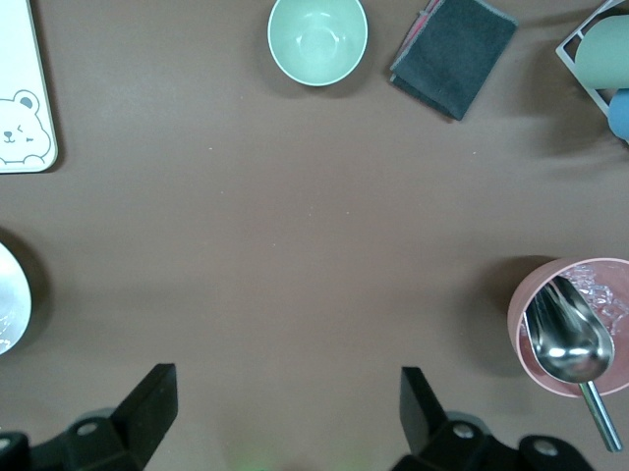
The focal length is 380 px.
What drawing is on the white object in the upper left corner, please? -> A cartoon bear
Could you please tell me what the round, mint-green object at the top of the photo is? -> A bowl
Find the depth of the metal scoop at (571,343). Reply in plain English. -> It's 49.8 cm away.
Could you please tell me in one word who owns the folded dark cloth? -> Unknown
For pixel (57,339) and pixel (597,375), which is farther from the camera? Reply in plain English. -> The more distant is pixel (57,339).
